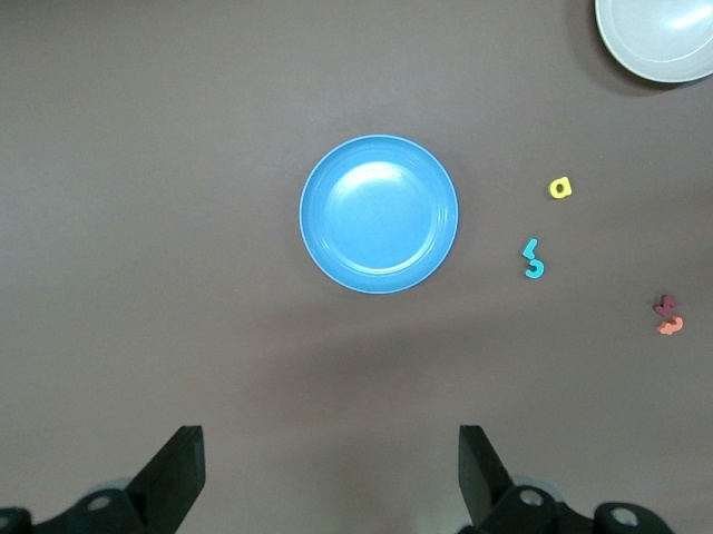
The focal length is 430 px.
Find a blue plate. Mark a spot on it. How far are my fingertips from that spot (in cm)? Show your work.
Where the fingertips would meet: at (332, 434), depth ~ 16.4 cm
Blue plate: at (379, 213), depth ~ 55.4 cm
Forward = object depth - fingertip depth = 55.4 - 16.4 = 39.0 cm
Right of the fingertips ~ 3.5 cm
Down from the fingertips ~ -13.8 cm
Distance = sqrt(forward**2 + right**2 + down**2) = sqrt(39.0**2 + 3.5**2 + (-13.8)**2) = 41.5 cm
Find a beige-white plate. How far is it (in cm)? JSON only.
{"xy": [657, 38], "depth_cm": 51.0}
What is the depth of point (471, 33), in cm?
51.8
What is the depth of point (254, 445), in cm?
62.7
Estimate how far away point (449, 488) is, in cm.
63.2
